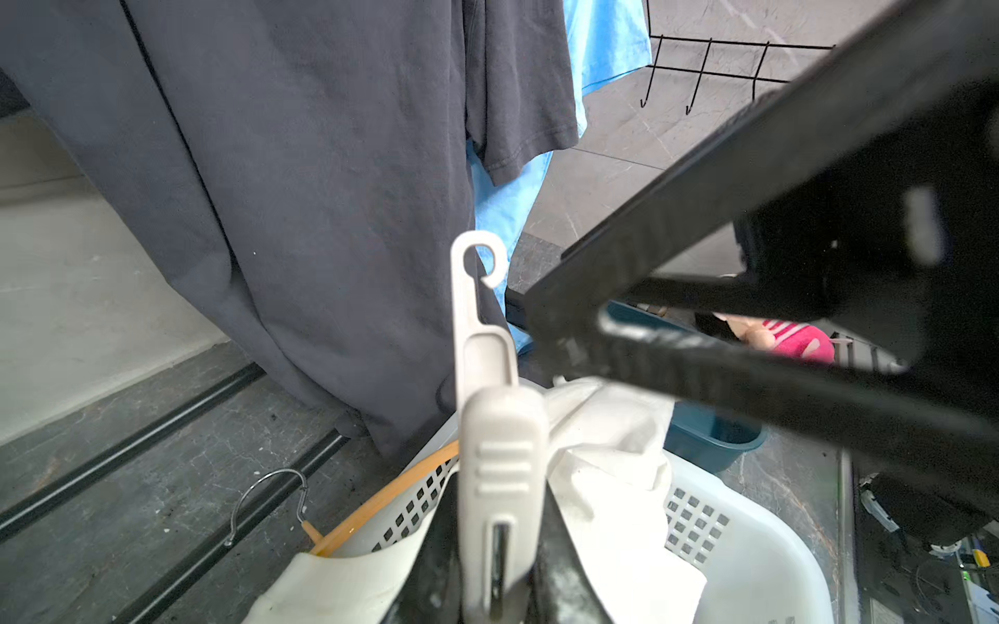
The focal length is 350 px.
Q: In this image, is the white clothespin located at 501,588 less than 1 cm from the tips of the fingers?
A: no
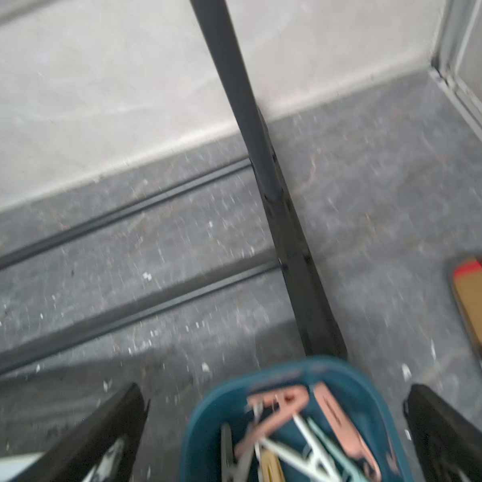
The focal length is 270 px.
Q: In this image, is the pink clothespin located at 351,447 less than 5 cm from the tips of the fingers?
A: yes
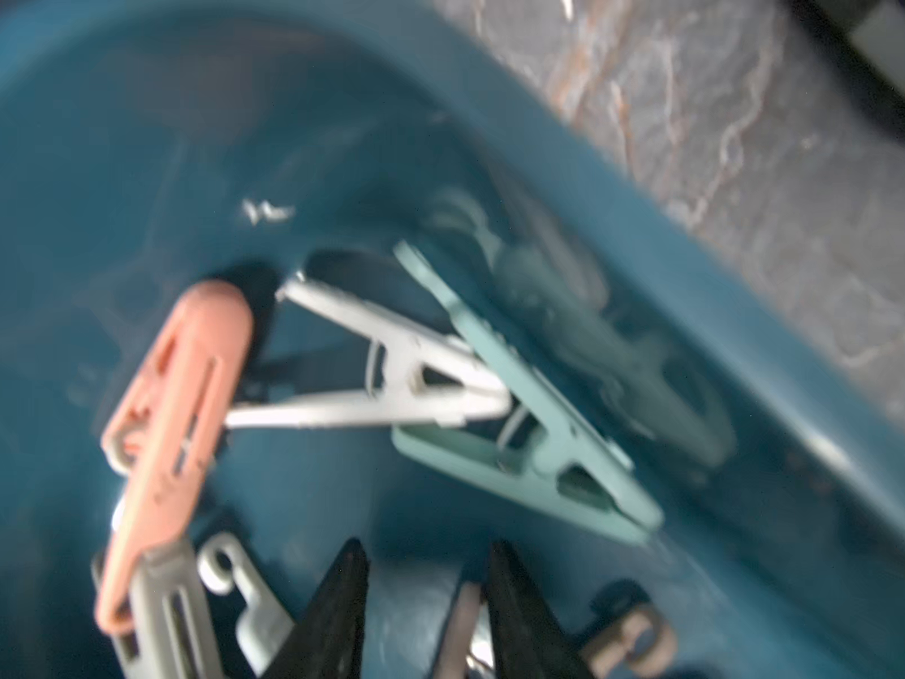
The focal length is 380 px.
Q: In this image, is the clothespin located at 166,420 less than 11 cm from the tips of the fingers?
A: yes
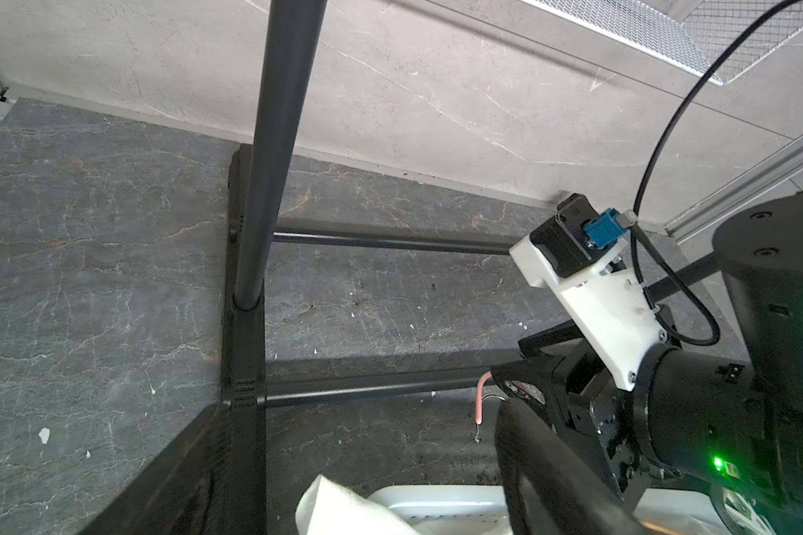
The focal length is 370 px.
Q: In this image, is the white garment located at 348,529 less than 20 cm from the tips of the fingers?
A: yes
